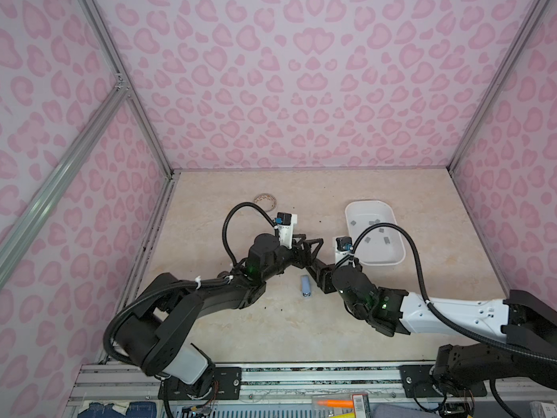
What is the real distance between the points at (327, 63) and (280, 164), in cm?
45.9
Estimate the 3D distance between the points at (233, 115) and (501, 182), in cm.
95.6
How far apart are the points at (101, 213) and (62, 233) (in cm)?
14.5
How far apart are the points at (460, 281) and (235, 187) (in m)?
0.851
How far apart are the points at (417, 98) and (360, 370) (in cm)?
86.6
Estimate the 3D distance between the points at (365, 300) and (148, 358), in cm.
39.5
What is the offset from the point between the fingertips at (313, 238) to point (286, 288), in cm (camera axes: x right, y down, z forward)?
-7.9, 16.1, 5.8
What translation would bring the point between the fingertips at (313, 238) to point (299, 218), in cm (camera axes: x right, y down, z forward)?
-3.6, -3.9, 22.4
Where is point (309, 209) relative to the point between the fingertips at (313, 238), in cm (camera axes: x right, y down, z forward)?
-0.1, -7.2, 24.8
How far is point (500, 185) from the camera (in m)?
1.007
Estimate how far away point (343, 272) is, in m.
0.629
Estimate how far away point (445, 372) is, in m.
0.635
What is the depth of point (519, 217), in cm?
92.8
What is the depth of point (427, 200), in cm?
113.4
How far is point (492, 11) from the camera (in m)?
0.824
